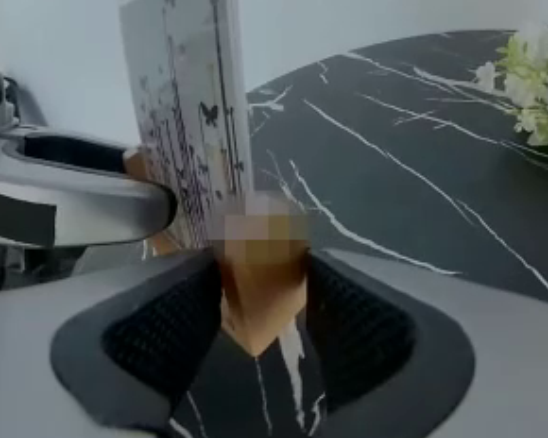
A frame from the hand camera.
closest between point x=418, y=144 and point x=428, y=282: Point x=428, y=282
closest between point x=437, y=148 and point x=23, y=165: Point x=23, y=165
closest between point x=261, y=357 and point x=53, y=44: Point x=261, y=357
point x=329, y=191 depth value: 0.27 meters
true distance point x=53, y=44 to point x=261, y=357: 1.24 meters
